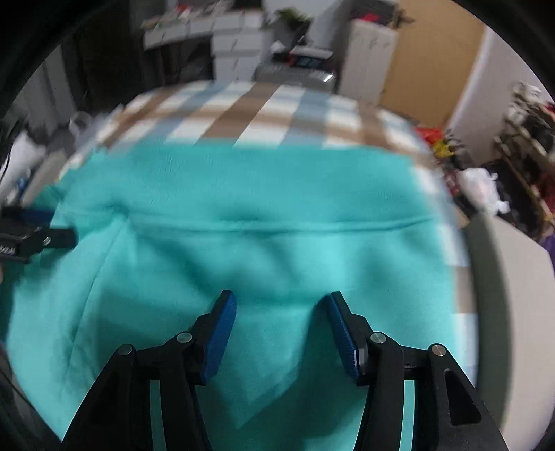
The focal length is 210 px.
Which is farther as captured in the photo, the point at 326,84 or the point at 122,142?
the point at 326,84

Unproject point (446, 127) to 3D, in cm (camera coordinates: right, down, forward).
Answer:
(161.8, -113.4, 143.6)

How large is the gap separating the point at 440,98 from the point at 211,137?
2144 mm

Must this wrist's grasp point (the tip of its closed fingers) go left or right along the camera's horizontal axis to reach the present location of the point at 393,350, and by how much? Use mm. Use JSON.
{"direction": "right", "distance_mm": 41}

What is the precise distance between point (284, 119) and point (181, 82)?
5.076ft

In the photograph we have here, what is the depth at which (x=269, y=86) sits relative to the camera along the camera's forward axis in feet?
1.443

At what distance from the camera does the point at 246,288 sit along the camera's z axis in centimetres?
12.1

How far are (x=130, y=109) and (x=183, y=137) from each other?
12.31 inches

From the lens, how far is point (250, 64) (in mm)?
1034

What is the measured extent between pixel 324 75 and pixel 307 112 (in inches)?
32.44

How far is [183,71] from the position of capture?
113.1 centimetres

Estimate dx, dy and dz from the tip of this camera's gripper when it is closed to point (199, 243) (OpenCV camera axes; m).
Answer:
(-0.055, -0.035, 0.003)

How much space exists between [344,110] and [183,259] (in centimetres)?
44.0

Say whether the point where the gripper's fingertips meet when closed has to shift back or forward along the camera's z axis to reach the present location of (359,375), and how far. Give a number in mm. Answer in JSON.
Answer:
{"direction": "back", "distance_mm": 66}

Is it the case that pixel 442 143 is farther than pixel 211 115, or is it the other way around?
pixel 442 143

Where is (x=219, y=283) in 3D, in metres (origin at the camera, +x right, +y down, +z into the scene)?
(-0.038, 0.025, 0.122)

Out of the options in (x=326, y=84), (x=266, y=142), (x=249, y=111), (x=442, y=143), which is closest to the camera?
(x=266, y=142)

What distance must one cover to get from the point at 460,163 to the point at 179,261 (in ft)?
5.492

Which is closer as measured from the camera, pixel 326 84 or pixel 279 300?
pixel 279 300

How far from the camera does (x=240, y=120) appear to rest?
1.035 ft

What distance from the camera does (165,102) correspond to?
385 millimetres

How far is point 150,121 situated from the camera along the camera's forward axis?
1.081 ft

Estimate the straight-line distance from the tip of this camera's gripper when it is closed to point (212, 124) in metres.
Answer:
0.319

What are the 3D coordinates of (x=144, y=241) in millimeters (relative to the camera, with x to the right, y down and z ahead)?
(-100, 0, 131)

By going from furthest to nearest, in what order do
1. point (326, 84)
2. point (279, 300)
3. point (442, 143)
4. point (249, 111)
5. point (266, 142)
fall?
point (442, 143) > point (326, 84) > point (249, 111) > point (266, 142) > point (279, 300)

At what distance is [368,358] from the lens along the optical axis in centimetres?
6.9

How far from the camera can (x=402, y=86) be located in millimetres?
1272
